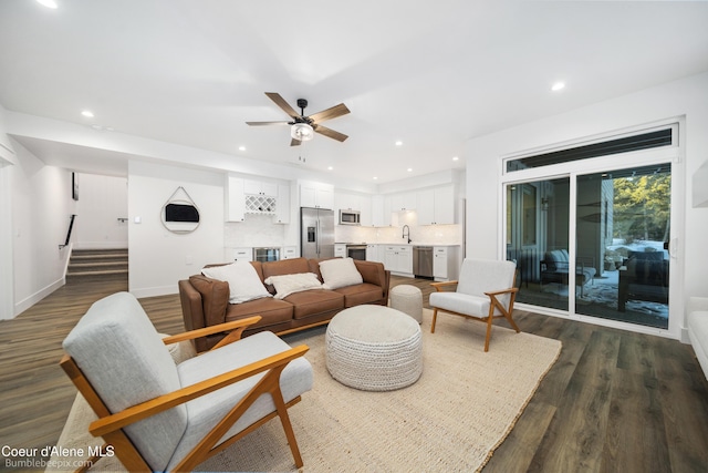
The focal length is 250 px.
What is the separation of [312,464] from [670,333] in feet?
12.7

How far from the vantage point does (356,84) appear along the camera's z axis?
2.63 meters

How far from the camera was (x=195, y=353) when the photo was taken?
2318 millimetres

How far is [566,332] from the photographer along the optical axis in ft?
9.36

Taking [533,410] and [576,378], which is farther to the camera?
[576,378]

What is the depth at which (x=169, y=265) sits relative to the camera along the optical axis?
4.79m

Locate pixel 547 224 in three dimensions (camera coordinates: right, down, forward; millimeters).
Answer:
(2779, -175, 3592)

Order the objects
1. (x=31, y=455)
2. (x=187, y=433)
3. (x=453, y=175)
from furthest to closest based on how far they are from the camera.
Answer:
1. (x=453, y=175)
2. (x=31, y=455)
3. (x=187, y=433)

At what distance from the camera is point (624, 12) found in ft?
5.92

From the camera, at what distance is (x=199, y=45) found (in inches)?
83.1

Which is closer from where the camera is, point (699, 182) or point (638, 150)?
point (699, 182)

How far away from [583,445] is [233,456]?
1867 mm

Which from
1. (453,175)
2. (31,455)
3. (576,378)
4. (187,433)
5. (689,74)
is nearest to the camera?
(187,433)

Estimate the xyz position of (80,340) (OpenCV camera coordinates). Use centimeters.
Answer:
(-88, 33, 80)

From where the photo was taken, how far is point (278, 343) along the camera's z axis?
1.54m

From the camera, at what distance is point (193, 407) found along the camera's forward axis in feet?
3.43

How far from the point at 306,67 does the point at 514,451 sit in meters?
3.20

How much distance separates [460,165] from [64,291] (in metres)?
8.47

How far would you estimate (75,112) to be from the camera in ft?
10.6

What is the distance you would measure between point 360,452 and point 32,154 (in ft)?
20.7

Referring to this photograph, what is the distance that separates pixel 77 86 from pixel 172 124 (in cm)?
98

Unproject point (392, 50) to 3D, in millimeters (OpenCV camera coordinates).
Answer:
(329, -1603, 2152)

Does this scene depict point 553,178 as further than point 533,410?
Yes
